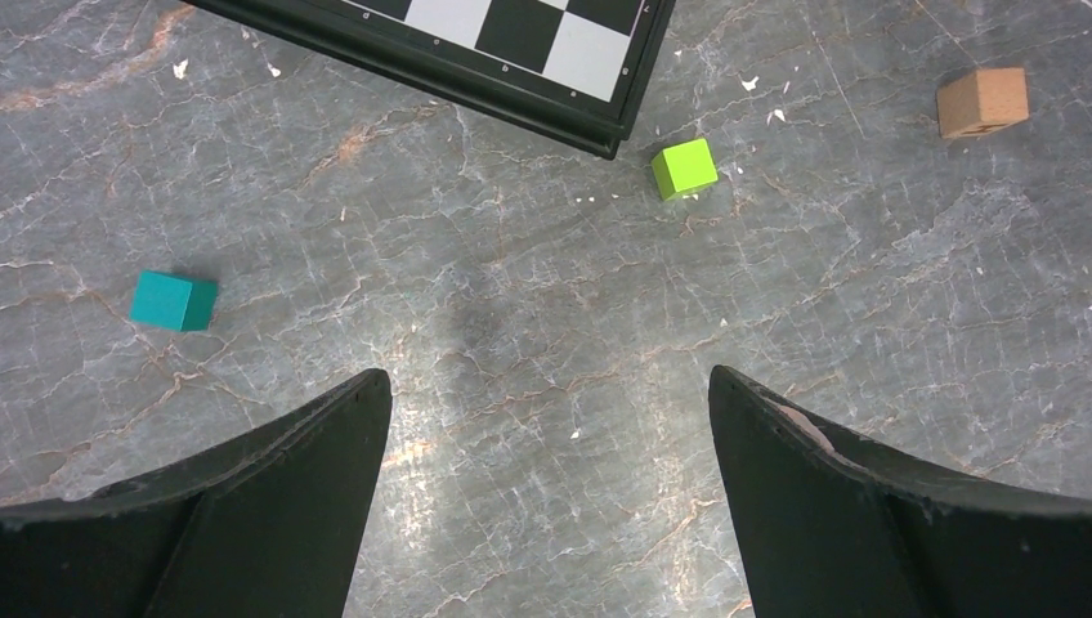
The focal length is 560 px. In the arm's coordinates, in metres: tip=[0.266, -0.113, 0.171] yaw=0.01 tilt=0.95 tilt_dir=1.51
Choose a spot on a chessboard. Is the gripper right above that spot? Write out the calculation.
Chessboard: at (544, 63)
Spot straight below the gripper: (522, 361)
Offset right in the image ≈ 0.009 m
Offset up in the image ≈ 0.148 m
Image right, in the arm's axes = (cos(yaw), sin(yaw)) = (cos(0.01), sin(0.01)) = (1.000, 0.010)
Image up, in the arm's axes = (-sin(yaw), cos(yaw)) = (-0.010, 1.000)
Move = offset right × image right + offset up × image up = 0.009 × (1.000, 0.010) + 0.148 × (-0.010, 1.000) = (0.008, 0.148) m
Target = tip + move = (0.266, -0.113) + (0.008, 0.148) = (0.274, 0.035) m
Length of the move = √(0.008² + 0.148²) = 0.148 m
Lined up (within 0.02 m)? 0.148 ≥ 0.02, so no
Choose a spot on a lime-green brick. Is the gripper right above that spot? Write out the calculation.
Lime-green brick: at (684, 168)
Spot straight below the gripper: (522, 361)
Offset right in the image ≈ 0.085 m
Offset up in the image ≈ 0.102 m
Image right, in the arm's axes = (cos(yaw), sin(yaw)) = (cos(0.01), sin(0.01)) = (1.000, 0.010)
Image up, in the arm's axes = (-sin(yaw), cos(yaw)) = (-0.010, 1.000)
Move = offset right × image right + offset up × image up = 0.085 × (1.000, 0.010) + 0.102 × (-0.010, 1.000) = (0.084, 0.103) m
Target = tip + move = (0.266, -0.113) + (0.084, 0.103) = (0.350, -0.010) m
Length of the move = √(0.084² + 0.103²) = 0.133 m
Lined up (within 0.02 m)? 0.133 ≥ 0.02, so no
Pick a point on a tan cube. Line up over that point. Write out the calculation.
Tan cube: at (984, 99)
Spot straight below the gripper: (522, 361)
Offset right in the image ≈ 0.258 m
Offset up in the image ≈ 0.144 m
Image right, in the arm's axes = (cos(yaw), sin(yaw)) = (cos(0.01), sin(0.01)) = (1.000, 0.010)
Image up, in the arm's axes = (-sin(yaw), cos(yaw)) = (-0.010, 1.000)
Move = offset right × image right + offset up × image up = 0.258 × (1.000, 0.010) + 0.144 × (-0.010, 1.000) = (0.257, 0.147) m
Target = tip + move = (0.266, -0.113) + (0.257, 0.147) = (0.523, 0.034) m
Length of the move = √(0.257² + 0.147²) = 0.296 m
Lined up before the move (within 0.02 m)? 0.296 ≥ 0.02, so no
